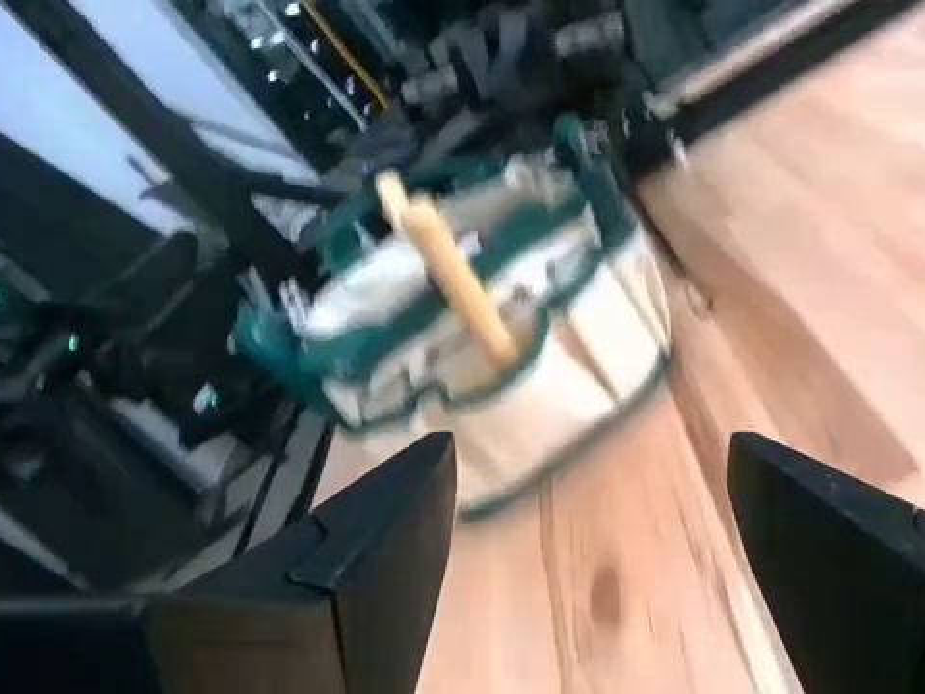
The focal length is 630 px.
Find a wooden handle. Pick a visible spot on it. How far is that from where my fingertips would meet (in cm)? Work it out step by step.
Where the fingertips would meet: pixel (605, 453), depth ≈ 10.9 cm
Wooden handle: pixel (422, 222), depth ≈ 29.5 cm
Ahead = object depth − fingertip depth = 29.5 − 10.9 = 18.6 cm
Right of the fingertips ≈ -6.8 cm
Down from the fingertips ≈ -7.7 cm
Distance = √(ahead² + right² + down²) = √(18.6² + (-6.8)² + (-7.7)²) = 21.2 cm
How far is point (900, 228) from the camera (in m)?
0.372
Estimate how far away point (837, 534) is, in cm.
7.4
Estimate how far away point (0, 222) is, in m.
2.191
